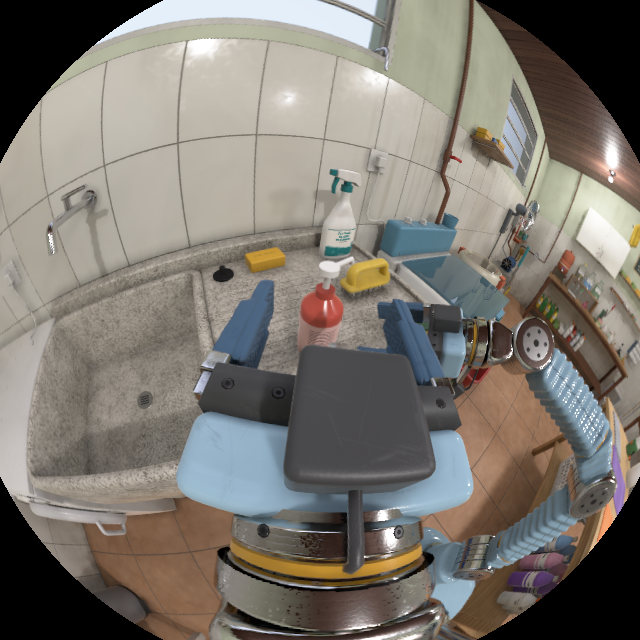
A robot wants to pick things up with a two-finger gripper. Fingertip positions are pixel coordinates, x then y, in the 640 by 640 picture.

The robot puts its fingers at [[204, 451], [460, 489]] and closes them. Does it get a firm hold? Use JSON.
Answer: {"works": true}

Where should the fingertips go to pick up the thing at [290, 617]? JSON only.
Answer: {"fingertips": [[235, 481], [439, 478]]}

